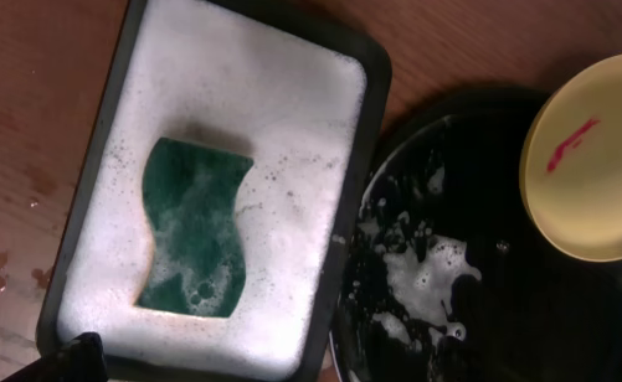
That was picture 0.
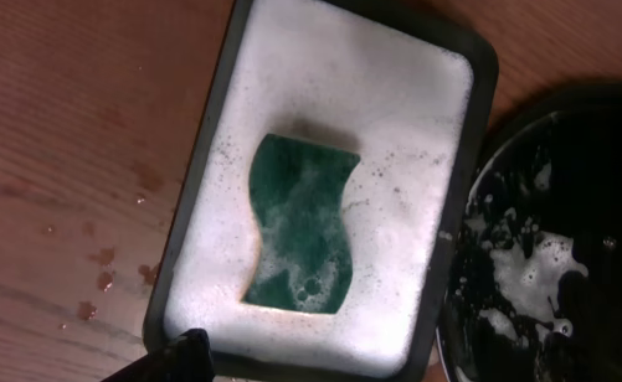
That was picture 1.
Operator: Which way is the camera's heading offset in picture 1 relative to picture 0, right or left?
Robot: left
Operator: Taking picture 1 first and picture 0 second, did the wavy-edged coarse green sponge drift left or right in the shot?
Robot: left
